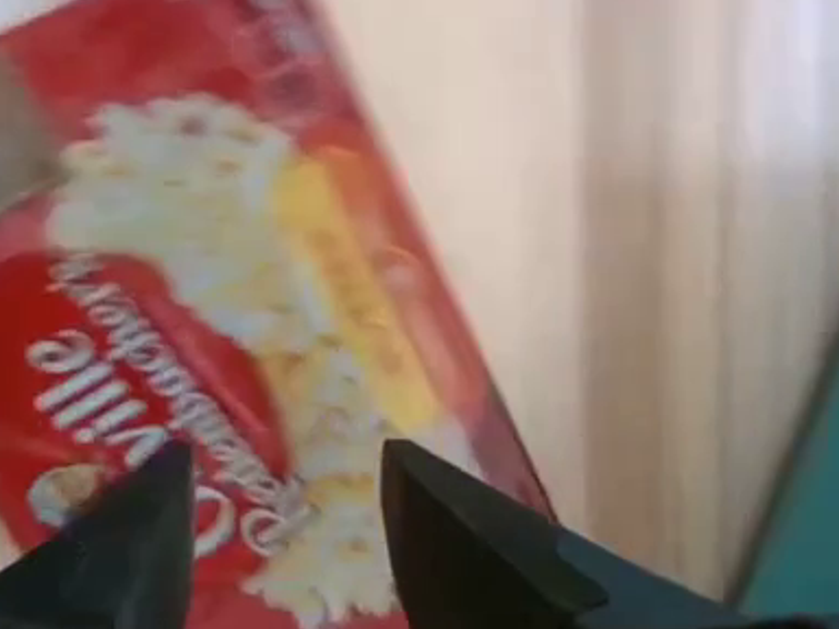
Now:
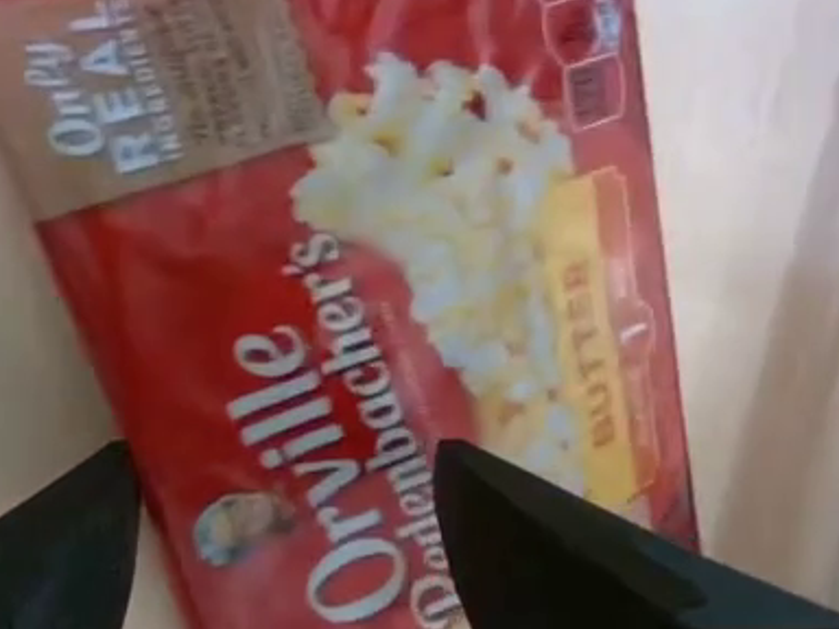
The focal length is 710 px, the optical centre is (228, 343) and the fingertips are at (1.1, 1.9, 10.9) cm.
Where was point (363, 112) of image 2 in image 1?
[95, 153]
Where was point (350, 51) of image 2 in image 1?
[78, 110]
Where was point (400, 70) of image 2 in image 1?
[122, 115]
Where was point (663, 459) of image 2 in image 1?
[458, 375]
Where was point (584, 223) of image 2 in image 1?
[319, 197]
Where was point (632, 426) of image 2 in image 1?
[419, 354]
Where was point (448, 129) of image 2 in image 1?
[171, 151]
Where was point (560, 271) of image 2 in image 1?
[307, 239]
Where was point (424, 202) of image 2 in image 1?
[164, 210]
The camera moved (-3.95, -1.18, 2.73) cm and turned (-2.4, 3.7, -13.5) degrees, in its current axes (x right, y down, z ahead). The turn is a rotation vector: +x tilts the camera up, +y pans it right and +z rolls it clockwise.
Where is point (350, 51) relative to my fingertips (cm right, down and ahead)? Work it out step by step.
In image 1: (78, 110)
Lens distortion: small
Without the rotation = (78, 110) rotated by (2.4, -3.7, 13.5) degrees = (91, 38)
Shift in x = 91 - 350 = -259 px
Pixels from centre = 91 - 228 = -137 px
Depth = (focal length × move right - pixels from centre × move ahead) / shift = (710 × (-3.95) - (-137) × 2.73) / (-259) = (-2804.5 - (-374.01)) / (-259) = -2430.49 / (-259) = 9.4 cm
Right of the camera = (x - centre x) × depth / focal length = (350 - 228) × 9.4 / 710 = 1.6 cm
Down from the camera = (y - centre y) × depth / focal length = (51 - 343) × 9.4 / 710 = -3.9 cm
From the fingertips = (right, down, depth) - fingertips = (1.6, -3.9, 9.4) - (1.1, 1.9, 10.9) = (0.5, -5.8, -1.5) cm
Is that point where the fingertips would close? no
